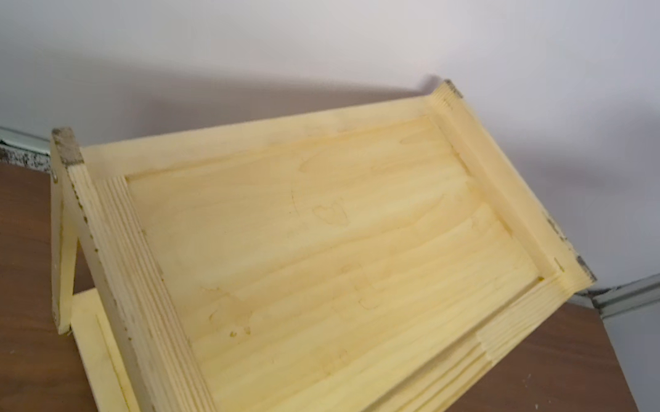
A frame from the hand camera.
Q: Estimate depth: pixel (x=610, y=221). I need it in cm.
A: 57.7 cm
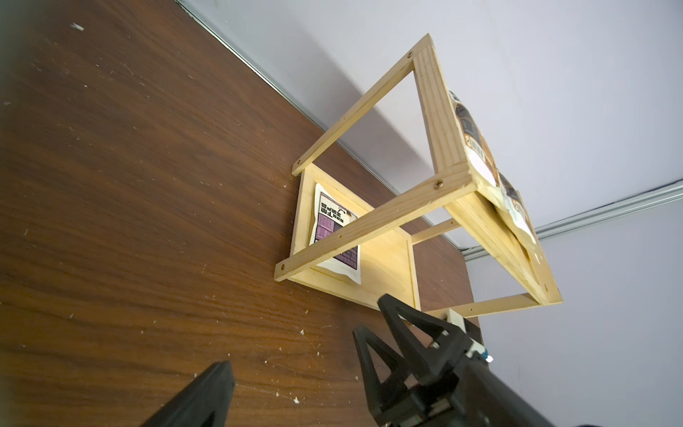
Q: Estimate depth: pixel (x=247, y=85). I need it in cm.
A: 37.2 cm
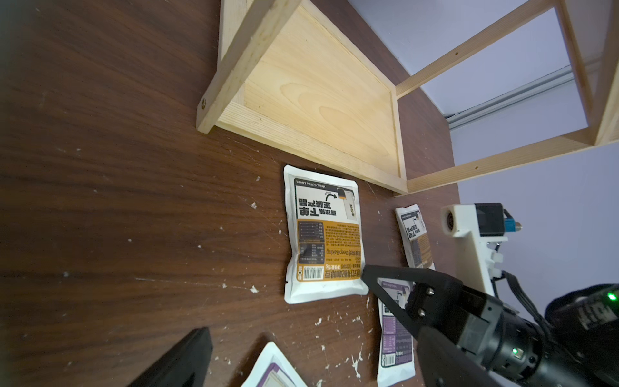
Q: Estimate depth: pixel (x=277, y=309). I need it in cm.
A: 18.8 cm
